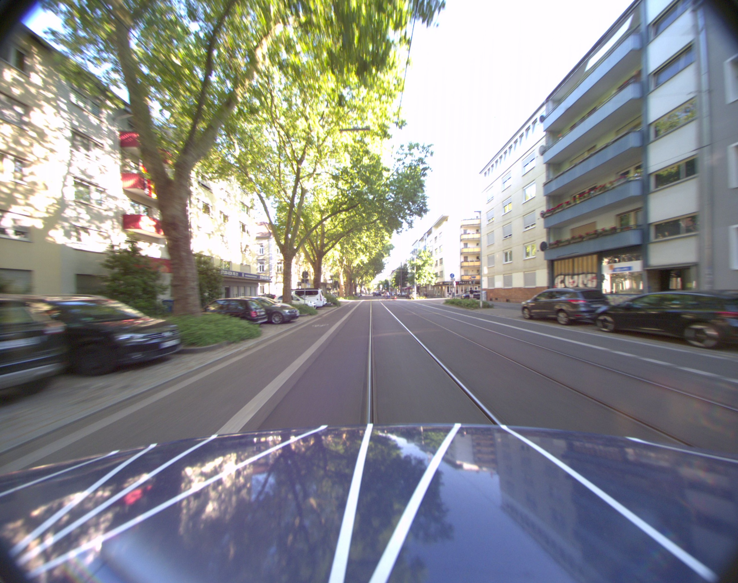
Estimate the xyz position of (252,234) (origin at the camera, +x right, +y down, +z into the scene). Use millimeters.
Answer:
(-16987, -8527, 37258)

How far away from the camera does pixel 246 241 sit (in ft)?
116

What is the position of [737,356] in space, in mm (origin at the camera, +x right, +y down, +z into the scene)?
(9660, 1641, 6824)

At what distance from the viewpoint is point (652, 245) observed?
45.5 feet

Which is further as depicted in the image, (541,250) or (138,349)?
(541,250)

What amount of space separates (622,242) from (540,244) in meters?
8.23

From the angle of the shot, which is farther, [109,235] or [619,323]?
[109,235]

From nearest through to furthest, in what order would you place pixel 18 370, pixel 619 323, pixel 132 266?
1. pixel 18 370
2. pixel 619 323
3. pixel 132 266

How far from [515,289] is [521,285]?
122cm

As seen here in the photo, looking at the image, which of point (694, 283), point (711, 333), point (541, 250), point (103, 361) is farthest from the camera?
point (541, 250)

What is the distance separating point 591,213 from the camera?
1719cm

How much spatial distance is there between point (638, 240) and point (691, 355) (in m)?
10.5

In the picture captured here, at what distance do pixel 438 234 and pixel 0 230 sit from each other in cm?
5685

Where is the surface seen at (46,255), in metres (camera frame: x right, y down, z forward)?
(-16.95, -2.05, 13.55)

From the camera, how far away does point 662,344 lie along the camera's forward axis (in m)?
8.35

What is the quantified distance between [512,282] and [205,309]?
2785cm

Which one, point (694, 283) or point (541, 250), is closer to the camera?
point (694, 283)

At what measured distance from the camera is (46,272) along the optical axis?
44.6 ft

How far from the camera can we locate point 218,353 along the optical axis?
7566 mm

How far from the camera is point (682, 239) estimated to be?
495 inches

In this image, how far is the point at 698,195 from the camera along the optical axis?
38.7ft

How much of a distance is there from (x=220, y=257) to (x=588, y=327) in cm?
3259

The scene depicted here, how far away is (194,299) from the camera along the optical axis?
8765 millimetres
